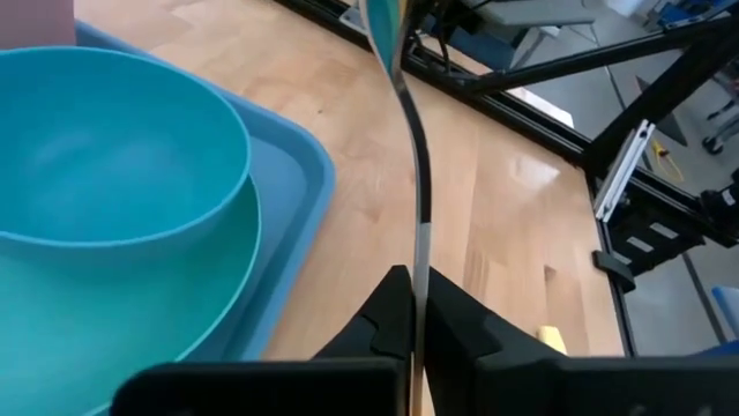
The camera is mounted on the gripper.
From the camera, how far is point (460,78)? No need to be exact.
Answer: About 566 millimetres from the camera.
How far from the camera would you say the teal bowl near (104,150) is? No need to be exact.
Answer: The camera is 255 millimetres from the teal bowl near (104,150).
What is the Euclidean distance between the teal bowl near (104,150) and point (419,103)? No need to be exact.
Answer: About 380 millimetres apart.
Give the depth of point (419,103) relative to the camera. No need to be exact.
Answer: Roughly 519 millimetres.
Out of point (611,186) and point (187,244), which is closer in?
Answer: Point (187,244) is nearer the lens.
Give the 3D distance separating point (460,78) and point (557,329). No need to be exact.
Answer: ~386 millimetres
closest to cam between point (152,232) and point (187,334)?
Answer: Point (187,334) is closest.
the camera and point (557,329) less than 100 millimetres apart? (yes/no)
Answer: No.
